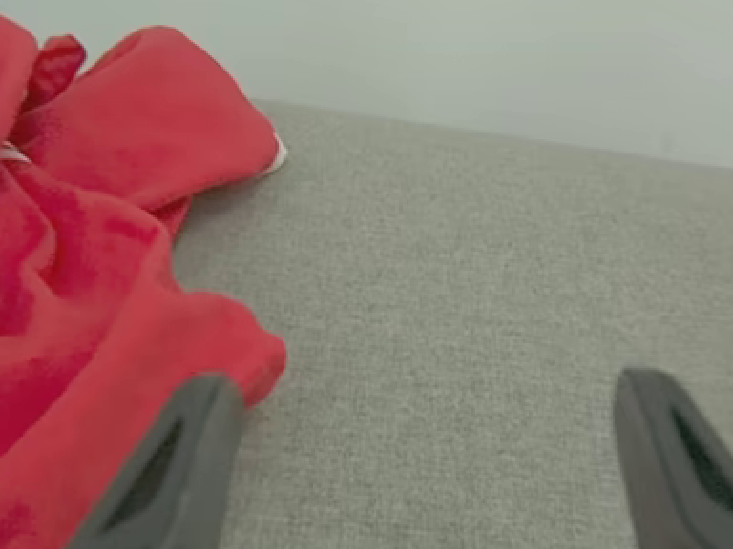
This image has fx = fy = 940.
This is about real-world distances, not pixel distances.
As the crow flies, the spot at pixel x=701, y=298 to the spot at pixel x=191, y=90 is eighteen centimetres.
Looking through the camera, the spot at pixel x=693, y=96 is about sixty-one centimetres away.
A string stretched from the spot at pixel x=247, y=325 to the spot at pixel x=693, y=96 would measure forty-nine centimetres.
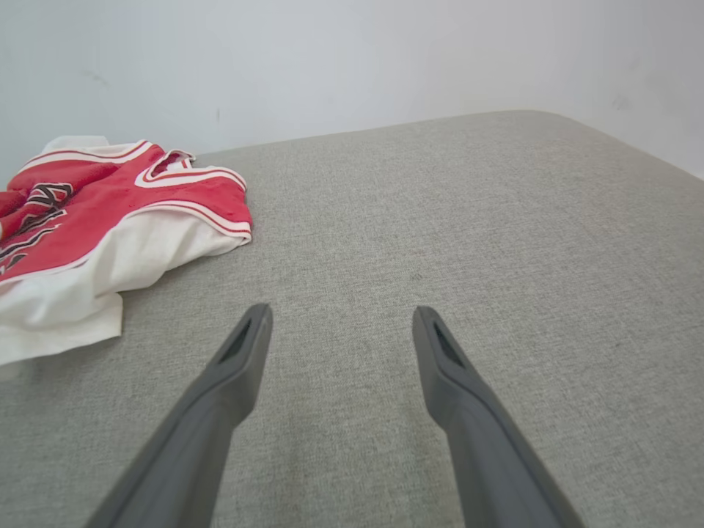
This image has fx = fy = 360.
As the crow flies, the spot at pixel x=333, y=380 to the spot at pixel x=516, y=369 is eight centimetres.
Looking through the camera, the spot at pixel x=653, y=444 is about fourteen centimetres away.
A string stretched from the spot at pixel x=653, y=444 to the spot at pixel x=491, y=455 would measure twelve centimetres.
